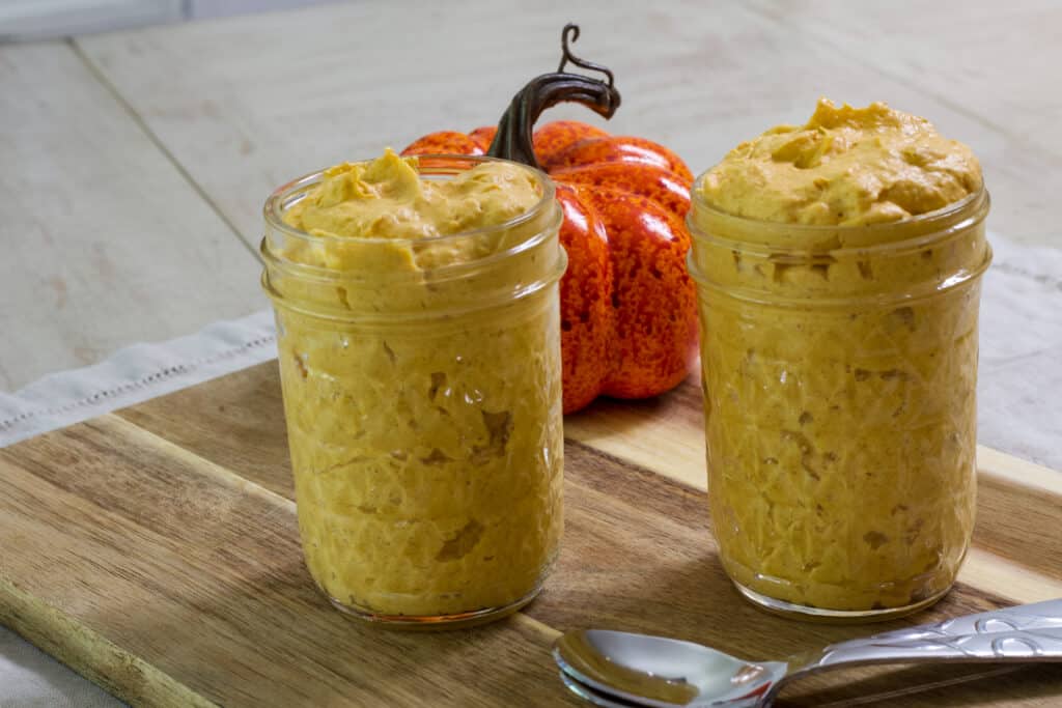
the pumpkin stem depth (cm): 65.9
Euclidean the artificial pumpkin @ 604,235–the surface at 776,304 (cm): 16.6
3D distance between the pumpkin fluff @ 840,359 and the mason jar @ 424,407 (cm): 9.5
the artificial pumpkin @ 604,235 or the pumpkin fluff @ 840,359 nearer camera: pumpkin fluff
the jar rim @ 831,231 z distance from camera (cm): 48.8
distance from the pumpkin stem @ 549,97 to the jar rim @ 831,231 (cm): 18.8
